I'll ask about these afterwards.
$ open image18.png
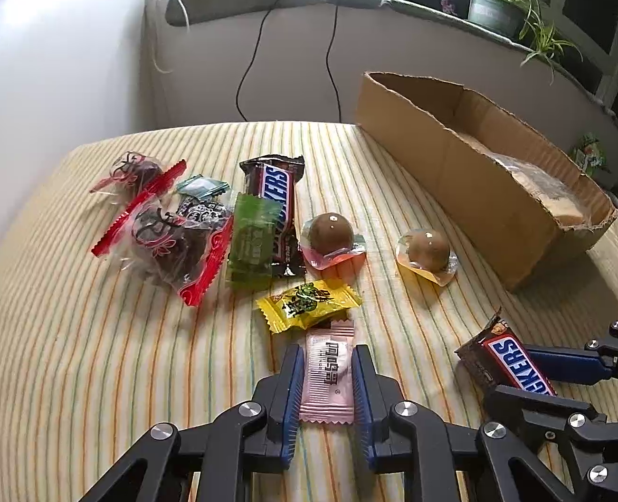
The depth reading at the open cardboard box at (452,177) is 18.9 cm.
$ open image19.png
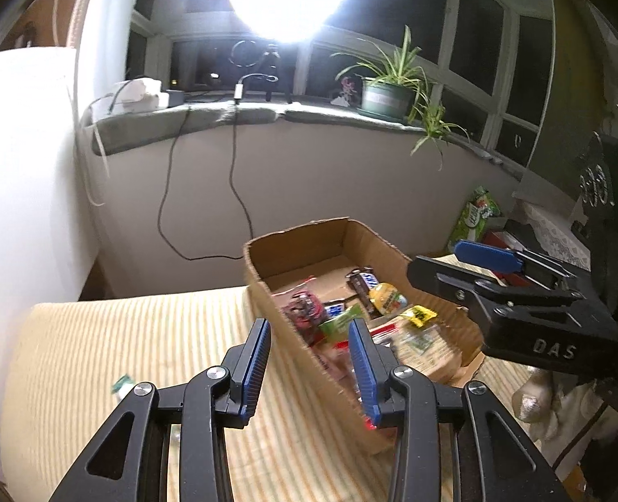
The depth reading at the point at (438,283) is 11.6 cm.
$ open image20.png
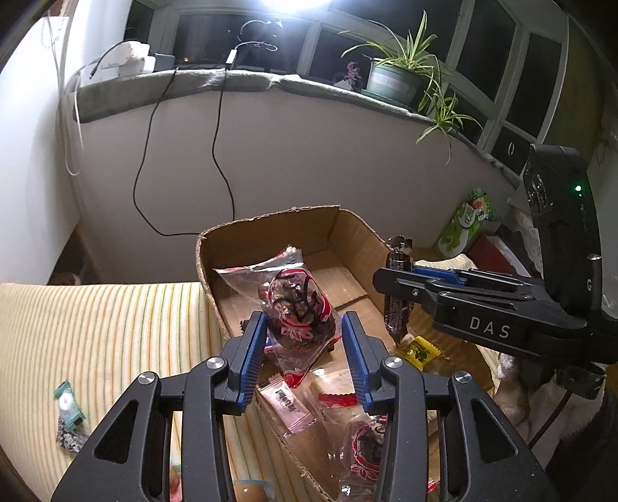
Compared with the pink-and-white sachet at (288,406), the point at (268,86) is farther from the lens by 19.0 cm.
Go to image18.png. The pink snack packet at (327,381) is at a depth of 11.4 cm.
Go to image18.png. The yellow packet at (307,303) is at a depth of 13.4 cm.
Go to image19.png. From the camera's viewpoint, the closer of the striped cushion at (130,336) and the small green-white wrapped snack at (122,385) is the small green-white wrapped snack.
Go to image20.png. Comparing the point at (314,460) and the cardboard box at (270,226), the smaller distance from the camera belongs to the point at (314,460).
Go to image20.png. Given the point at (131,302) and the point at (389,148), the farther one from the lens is the point at (389,148).
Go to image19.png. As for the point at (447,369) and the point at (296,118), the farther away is the point at (296,118).
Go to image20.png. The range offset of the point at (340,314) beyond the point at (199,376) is 16.6 cm.
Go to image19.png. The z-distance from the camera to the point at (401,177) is 66.1 cm.
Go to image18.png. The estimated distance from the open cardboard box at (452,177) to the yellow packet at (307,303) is 14.2 cm.
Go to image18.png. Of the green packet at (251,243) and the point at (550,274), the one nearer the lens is the green packet at (251,243).
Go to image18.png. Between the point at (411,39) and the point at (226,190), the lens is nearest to the point at (226,190).
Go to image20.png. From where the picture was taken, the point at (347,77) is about 90.1 cm away.
